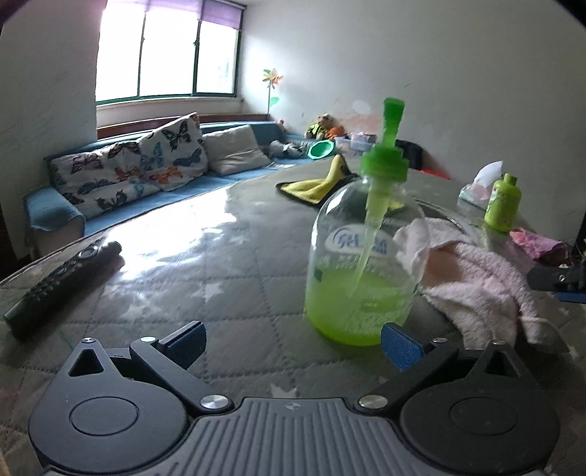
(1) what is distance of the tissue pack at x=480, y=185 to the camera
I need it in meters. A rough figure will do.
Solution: About 0.59 meters.
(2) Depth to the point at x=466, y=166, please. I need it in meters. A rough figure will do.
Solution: The point at x=466, y=166 sits about 2.08 meters away.
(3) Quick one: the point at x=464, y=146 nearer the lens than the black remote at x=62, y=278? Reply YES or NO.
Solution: NO
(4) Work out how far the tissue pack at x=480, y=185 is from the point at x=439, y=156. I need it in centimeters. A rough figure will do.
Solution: The distance is about 197 centimeters.
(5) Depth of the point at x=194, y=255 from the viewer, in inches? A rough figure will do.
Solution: The point at x=194, y=255 sits about 11 inches away.
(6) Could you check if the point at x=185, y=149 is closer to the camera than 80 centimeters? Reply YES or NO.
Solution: NO
